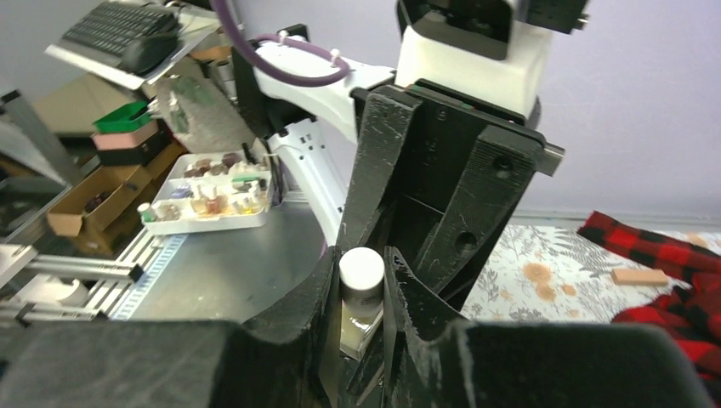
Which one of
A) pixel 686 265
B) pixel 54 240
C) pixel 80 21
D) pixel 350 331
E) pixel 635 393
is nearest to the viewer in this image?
pixel 635 393

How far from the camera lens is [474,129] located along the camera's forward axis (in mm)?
145

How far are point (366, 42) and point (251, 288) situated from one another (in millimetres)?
487

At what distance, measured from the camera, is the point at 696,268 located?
58.9 cm

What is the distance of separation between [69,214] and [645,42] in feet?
7.912

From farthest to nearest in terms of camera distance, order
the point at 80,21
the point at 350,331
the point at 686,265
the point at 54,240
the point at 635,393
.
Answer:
the point at 54,240 → the point at 80,21 → the point at 686,265 → the point at 350,331 → the point at 635,393

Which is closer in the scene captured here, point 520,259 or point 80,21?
point 520,259

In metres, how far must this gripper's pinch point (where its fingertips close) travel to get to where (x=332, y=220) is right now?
0.352

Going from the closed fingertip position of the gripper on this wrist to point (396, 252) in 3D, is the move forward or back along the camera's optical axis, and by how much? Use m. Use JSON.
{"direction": "back", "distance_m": 0.019}

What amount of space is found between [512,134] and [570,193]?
74.2cm

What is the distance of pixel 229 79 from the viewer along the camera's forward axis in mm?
705

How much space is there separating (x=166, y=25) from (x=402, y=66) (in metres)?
0.659

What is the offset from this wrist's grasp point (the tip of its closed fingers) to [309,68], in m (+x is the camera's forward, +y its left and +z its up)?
(0.202, 0.052, 0.152)

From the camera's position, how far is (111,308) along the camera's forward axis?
2.204ft

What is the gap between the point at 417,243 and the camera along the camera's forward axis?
185 millimetres

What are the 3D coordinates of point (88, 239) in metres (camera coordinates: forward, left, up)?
(1.846, 1.396, -0.158)

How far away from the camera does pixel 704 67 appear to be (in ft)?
1.881

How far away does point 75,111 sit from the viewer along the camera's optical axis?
2378mm

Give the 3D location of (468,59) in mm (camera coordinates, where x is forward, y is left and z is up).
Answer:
(147, -42, 59)

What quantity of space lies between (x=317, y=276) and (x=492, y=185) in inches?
2.89

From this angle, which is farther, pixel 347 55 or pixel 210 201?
pixel 210 201

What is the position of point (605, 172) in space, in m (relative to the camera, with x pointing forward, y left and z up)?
(0.725, -0.481, 0.070)

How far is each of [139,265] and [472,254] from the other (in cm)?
76.1

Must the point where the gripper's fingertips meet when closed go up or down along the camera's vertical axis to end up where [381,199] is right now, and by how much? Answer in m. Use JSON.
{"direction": "up", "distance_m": 0.022}

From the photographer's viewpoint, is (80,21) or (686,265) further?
(80,21)

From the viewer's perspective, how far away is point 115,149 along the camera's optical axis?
2054mm

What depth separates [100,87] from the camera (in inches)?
98.28
